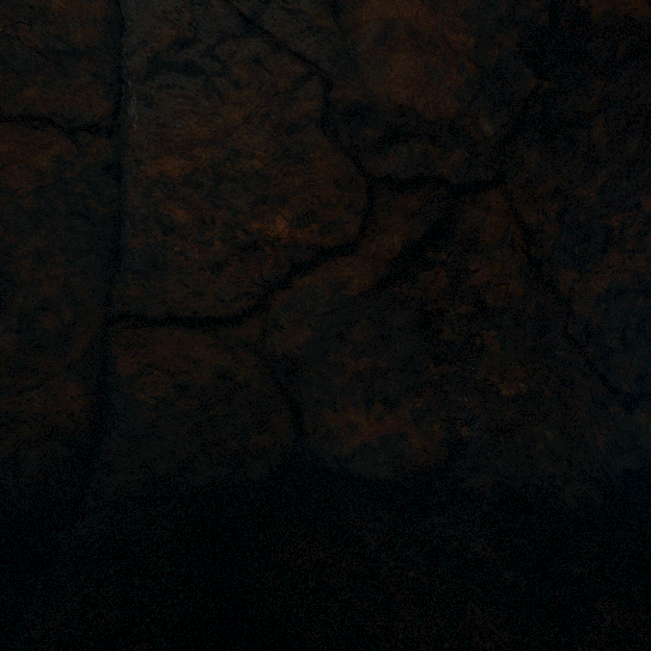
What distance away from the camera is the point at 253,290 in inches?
116

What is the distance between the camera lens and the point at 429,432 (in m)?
3.28

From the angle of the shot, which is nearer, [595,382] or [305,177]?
[305,177]

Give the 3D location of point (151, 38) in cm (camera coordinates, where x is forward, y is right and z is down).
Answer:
(262, -115, -190)

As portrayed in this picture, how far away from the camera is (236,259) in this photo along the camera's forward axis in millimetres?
2845

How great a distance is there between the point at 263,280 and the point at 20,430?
5.91 feet

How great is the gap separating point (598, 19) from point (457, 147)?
1371 millimetres

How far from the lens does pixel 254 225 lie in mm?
2805

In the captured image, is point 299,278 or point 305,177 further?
point 299,278

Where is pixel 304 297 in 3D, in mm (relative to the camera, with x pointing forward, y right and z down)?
(3092, -165, -226)

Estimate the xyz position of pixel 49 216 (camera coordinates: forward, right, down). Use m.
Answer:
(2.67, -1.86, -0.74)

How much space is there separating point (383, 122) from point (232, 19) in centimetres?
123

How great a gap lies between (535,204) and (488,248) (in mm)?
606

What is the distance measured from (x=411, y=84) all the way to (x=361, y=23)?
0.55m

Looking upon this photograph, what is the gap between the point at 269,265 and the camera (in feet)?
9.58

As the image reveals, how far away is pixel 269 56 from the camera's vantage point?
2.65 meters

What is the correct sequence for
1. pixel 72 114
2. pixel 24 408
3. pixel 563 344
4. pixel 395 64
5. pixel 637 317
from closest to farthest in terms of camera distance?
1. pixel 24 408
2. pixel 72 114
3. pixel 395 64
4. pixel 563 344
5. pixel 637 317

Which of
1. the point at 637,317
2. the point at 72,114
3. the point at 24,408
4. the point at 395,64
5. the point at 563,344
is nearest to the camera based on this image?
the point at 24,408

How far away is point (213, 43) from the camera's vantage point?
2.58 meters

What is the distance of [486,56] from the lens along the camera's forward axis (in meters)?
3.07

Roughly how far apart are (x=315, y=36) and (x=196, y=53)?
0.81 metres

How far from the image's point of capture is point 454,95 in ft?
10.3

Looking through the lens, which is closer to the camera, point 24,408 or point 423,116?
point 24,408
